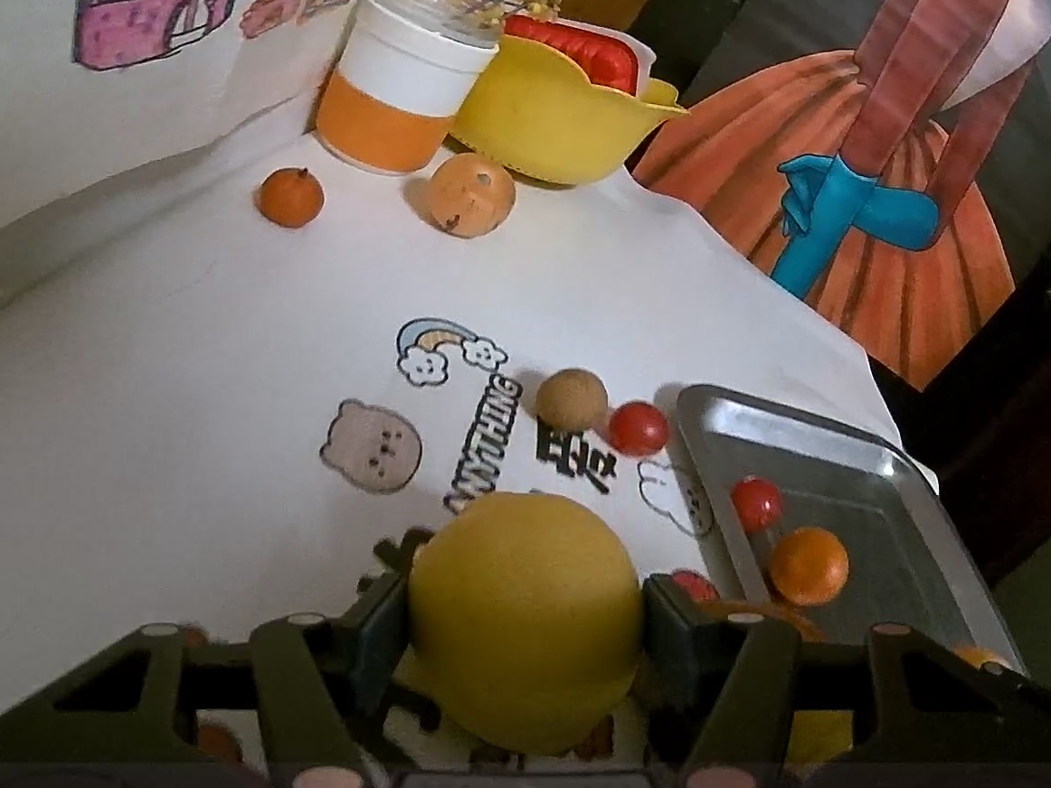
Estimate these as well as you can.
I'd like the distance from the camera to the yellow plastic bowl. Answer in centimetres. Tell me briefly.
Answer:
Roughly 39.4 cm from the viewpoint.
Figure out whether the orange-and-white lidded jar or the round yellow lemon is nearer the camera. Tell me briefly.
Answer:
Looks like the round yellow lemon.
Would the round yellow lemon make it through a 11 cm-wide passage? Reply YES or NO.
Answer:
YES
